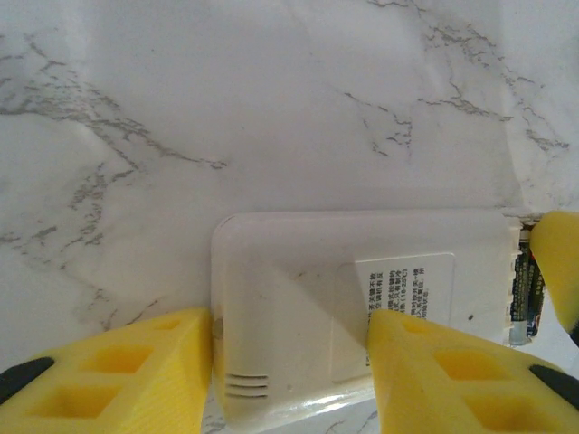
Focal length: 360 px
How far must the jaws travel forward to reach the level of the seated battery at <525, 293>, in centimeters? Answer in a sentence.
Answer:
The fingertips would draw level with the seated battery at <525, 293> after a forward move of 2.7 centimeters.
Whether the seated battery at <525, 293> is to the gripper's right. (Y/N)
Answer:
Y
